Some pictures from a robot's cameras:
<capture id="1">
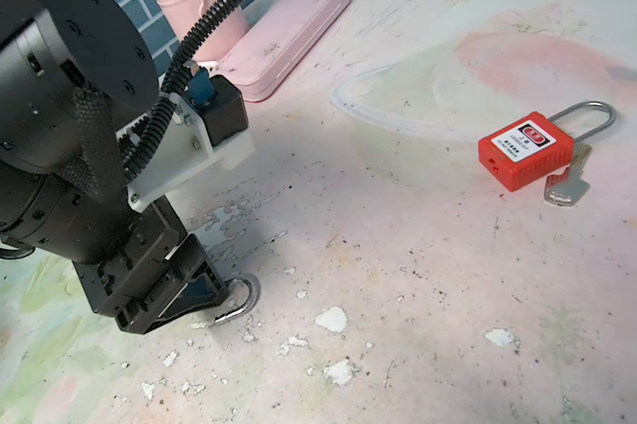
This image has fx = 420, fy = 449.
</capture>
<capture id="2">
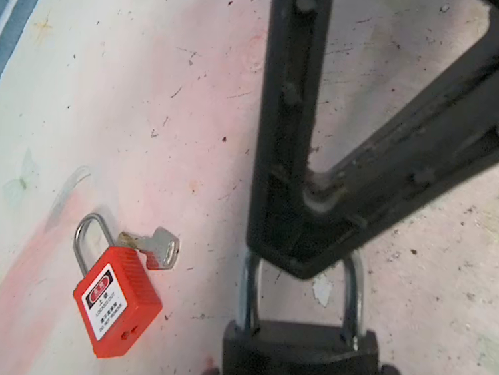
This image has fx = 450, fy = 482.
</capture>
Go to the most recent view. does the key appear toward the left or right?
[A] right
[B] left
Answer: B
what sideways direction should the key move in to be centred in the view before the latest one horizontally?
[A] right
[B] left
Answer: B
